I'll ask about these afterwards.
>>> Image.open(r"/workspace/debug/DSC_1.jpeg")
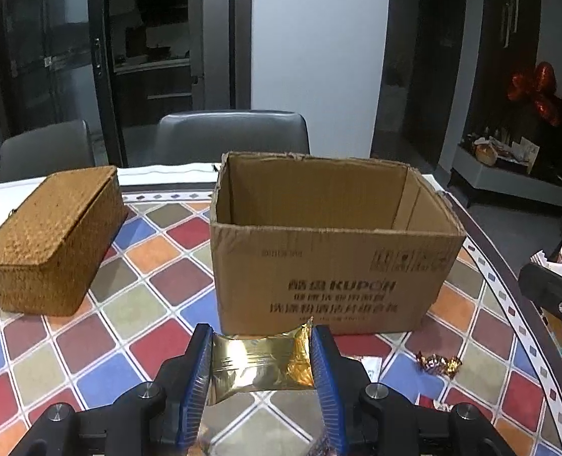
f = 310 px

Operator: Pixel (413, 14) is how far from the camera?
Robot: The range from the camera to pixel (413, 14) is 262.4 centimeters.
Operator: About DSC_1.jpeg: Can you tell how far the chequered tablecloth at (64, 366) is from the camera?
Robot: Measured from the camera, the chequered tablecloth at (64, 366) is 26.0 centimeters away.
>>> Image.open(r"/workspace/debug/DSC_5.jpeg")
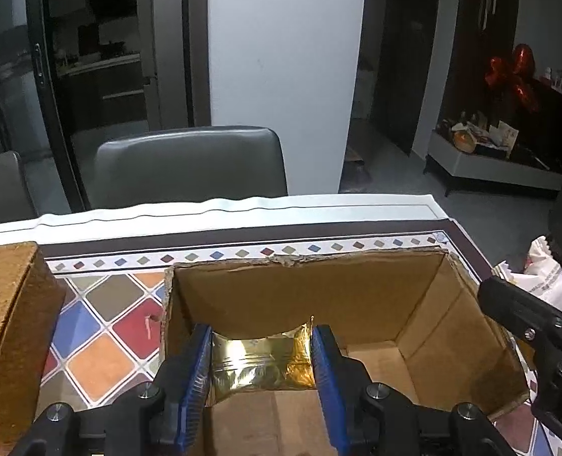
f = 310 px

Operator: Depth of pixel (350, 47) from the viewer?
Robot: The z-distance from the camera to pixel (350, 47) is 107.4 centimeters.
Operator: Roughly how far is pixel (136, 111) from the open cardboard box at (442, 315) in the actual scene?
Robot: A straight line from pixel (136, 111) to the open cardboard box at (442, 315) would be 324.9 centimeters long.
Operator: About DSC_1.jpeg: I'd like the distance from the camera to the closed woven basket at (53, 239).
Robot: Measured from the camera, the closed woven basket at (53, 239) is 29.8 centimeters away.
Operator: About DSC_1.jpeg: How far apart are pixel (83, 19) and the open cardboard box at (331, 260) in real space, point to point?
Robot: From pixel (83, 19) to the open cardboard box at (331, 260) it is 168.7 centimeters.
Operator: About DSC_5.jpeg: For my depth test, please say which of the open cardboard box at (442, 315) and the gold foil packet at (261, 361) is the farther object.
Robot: Comparing the open cardboard box at (442, 315) with the gold foil packet at (261, 361), the object at greater depth is the open cardboard box.
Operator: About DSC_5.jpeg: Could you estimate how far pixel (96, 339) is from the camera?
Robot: The distance from the camera to pixel (96, 339) is 30.4 centimeters.
